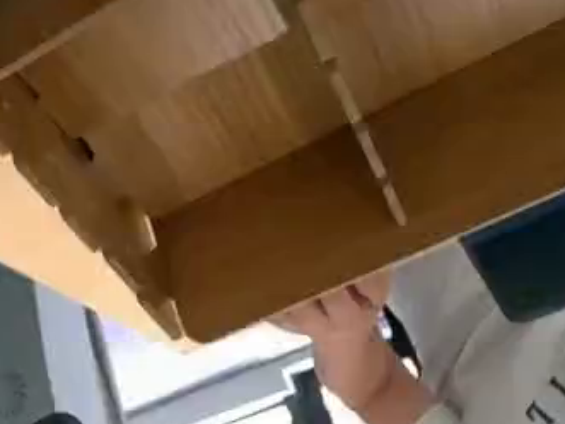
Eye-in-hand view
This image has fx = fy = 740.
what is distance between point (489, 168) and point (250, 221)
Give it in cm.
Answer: Approx. 9.2 cm.
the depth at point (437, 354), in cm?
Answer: Approx. 99.7 cm.
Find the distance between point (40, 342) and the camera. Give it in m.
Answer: Approx. 1.341 m.
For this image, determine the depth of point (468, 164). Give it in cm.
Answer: Approx. 28.8 cm.
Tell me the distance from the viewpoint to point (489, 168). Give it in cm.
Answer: Approx. 28.5 cm.
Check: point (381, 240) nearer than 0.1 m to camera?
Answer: No.
